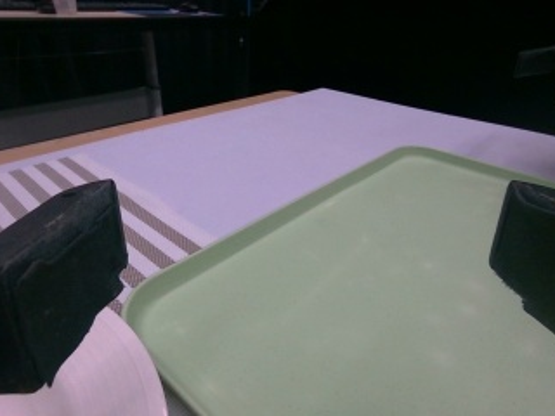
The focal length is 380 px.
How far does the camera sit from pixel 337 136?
50.7 cm

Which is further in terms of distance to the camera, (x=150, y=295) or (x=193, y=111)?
(x=193, y=111)

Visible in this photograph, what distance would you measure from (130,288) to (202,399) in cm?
9.2

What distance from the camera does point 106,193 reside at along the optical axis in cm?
8.1

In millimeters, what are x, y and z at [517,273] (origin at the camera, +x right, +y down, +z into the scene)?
(48, 13, 73)

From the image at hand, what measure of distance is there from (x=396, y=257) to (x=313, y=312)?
84 mm

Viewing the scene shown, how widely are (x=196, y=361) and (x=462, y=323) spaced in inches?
5.81

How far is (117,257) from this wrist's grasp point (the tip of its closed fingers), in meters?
0.055

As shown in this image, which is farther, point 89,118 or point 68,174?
point 89,118

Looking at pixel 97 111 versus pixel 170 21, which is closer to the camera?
pixel 170 21

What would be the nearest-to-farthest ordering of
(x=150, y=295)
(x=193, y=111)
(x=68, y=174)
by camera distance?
(x=150, y=295), (x=68, y=174), (x=193, y=111)

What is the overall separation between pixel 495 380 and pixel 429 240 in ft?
0.397

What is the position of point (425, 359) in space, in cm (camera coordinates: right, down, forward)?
(7.5, 7.7, 18.9)

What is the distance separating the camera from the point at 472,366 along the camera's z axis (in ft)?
0.613

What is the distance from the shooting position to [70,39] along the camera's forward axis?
1179mm

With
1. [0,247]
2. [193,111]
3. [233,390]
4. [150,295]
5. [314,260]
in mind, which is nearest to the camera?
[0,247]

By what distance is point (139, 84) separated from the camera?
1361 millimetres

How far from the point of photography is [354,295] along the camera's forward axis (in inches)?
8.97

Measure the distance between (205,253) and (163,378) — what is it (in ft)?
0.296

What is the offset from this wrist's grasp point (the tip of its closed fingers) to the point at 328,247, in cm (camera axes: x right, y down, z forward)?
(2.6, 2.6, 16.0)

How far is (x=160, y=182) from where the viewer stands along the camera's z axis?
0.361m

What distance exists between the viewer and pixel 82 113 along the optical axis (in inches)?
50.20

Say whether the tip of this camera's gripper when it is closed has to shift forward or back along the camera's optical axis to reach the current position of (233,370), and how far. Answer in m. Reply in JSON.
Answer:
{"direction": "forward", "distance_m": 0.068}

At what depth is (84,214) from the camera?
0.240 ft

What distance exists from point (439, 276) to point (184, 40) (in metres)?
1.348

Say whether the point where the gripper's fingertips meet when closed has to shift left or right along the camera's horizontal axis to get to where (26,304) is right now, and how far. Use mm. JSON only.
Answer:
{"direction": "left", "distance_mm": 50}

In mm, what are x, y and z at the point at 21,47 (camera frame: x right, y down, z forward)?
(-760, -477, 1118)
